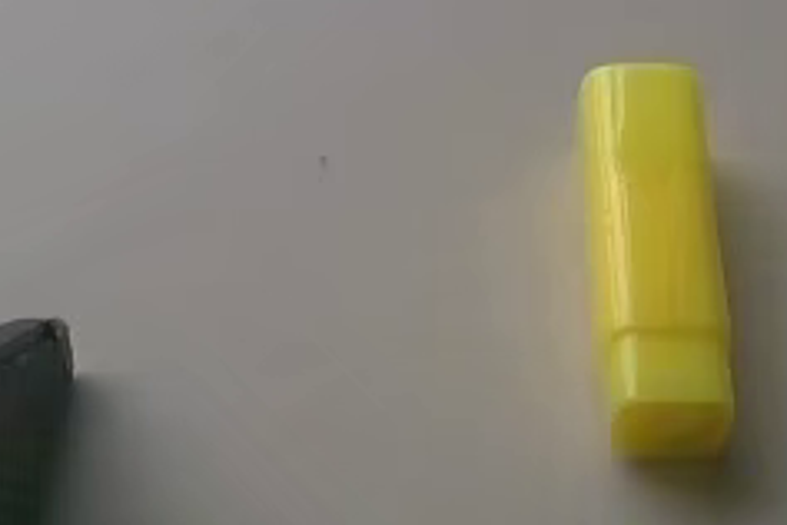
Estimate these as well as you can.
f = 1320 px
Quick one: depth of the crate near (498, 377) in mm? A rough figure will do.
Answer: Crate not found
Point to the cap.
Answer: (655, 257)
